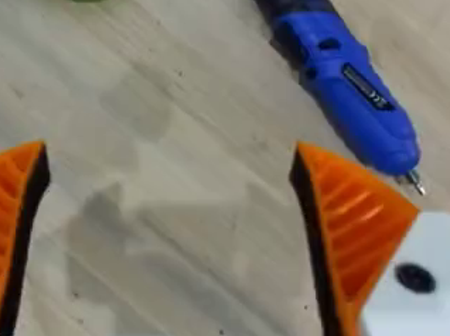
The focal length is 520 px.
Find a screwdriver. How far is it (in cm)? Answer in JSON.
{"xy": [316, 44], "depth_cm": 39.0}
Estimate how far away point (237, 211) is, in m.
0.416
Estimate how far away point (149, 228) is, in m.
0.411
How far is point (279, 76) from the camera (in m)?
0.426
